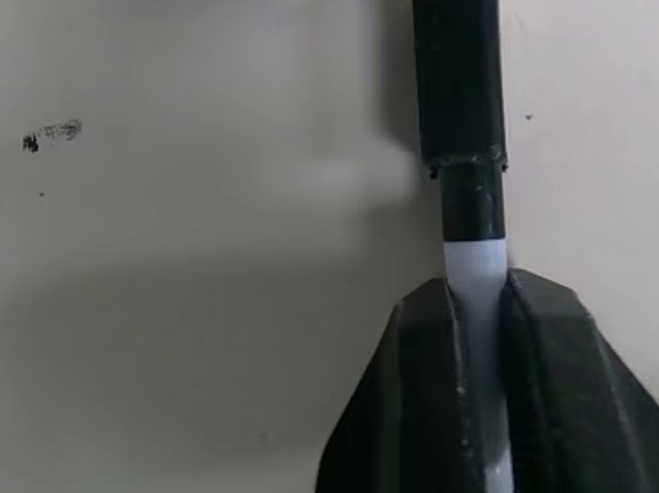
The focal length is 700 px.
1. Which is farther from the spot the photo was taken from, the black cap at <464, 76> or the spot at <566, 384>?
black cap at <464, 76>
2. Looking at this photo, is the spot at <43, 316> or the spot at <457, 194> farther from where the picture was taken?
spot at <43, 316>
3. How far is the spot at <351, 14> from me, looking through this camera (meters)? Just the number.
0.104
4. From where this photo was taken, how far away is the spot at <658, 247> (meters)? Just the number.
0.098
5. Distance between the black cap at <464, 76> and the spot at <457, 194> please
Give it in meters. Just the number.
0.016
6. How far back from the lens is the spot at <85, 263> (meters)? Just the number.
0.115
